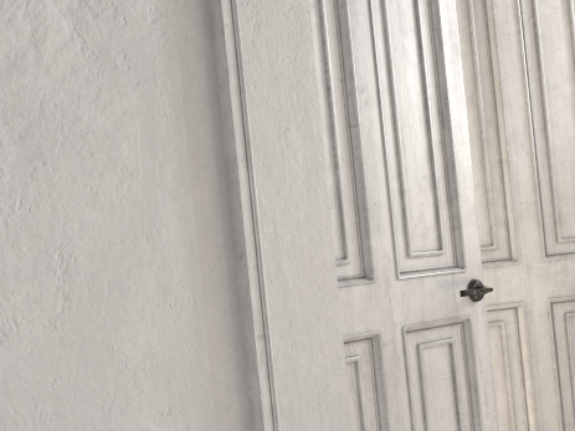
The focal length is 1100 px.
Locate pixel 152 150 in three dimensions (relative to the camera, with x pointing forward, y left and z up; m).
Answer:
(2.97, 0.36, 0.17)

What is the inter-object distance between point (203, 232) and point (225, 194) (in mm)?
142

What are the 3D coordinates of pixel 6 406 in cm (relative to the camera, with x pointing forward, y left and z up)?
(259, 66, -45)

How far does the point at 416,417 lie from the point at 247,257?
97 cm

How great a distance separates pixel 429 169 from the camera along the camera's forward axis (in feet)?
12.6

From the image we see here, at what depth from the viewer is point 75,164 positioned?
2.80m

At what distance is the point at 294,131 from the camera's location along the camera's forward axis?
335cm

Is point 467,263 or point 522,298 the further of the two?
point 522,298

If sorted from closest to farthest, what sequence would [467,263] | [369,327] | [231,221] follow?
[231,221]
[369,327]
[467,263]

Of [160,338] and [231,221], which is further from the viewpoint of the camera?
[231,221]

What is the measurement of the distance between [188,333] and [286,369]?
0.38m

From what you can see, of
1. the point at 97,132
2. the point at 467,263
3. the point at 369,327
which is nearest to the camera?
the point at 97,132

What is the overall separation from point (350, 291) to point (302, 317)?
25 centimetres

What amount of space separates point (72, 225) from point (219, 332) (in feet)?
1.79

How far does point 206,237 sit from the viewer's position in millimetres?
3067

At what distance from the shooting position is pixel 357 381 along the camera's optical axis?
3.48 metres

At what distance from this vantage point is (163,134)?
9.84 feet

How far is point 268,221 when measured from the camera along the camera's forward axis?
127 inches

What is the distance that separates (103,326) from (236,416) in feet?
1.67

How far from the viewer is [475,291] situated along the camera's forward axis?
379 centimetres

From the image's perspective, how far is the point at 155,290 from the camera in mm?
2927

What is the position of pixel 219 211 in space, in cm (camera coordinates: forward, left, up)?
(311, 19, 1)

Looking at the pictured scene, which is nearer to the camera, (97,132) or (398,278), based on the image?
(97,132)
